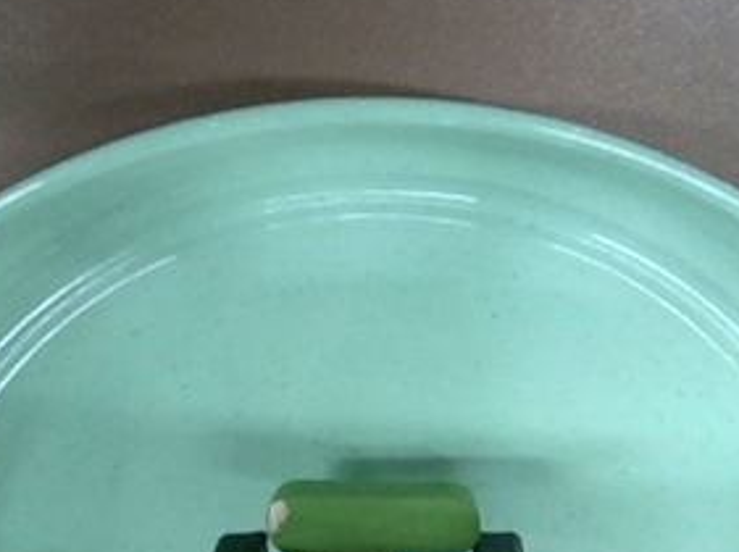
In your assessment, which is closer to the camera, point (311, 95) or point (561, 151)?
point (561, 151)

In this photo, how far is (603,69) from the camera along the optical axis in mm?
150

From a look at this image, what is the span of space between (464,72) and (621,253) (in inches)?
1.43

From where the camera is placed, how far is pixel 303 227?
15.5 centimetres

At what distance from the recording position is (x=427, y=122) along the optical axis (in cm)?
12.6

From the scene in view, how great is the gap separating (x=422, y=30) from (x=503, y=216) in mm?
30

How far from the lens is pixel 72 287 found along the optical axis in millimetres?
157

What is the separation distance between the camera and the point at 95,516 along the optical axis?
0.573 ft

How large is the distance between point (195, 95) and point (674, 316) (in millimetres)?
81

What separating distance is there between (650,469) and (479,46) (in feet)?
0.245

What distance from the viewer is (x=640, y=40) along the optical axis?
0.148 meters

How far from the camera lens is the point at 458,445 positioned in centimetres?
16.8

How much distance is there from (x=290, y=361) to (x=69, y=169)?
0.166 feet

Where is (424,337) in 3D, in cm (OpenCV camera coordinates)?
(0.9, 1.0, 16.2)

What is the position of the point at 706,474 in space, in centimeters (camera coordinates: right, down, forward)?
(5.6, 3.3, 16.6)

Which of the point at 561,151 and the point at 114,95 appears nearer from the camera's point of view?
the point at 561,151

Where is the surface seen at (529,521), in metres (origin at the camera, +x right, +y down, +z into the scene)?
(0.027, 0.041, 0.171)

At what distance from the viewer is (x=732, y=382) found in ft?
0.523

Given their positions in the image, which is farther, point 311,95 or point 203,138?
point 311,95

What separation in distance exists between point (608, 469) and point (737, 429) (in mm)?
22

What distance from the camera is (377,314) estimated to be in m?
0.160
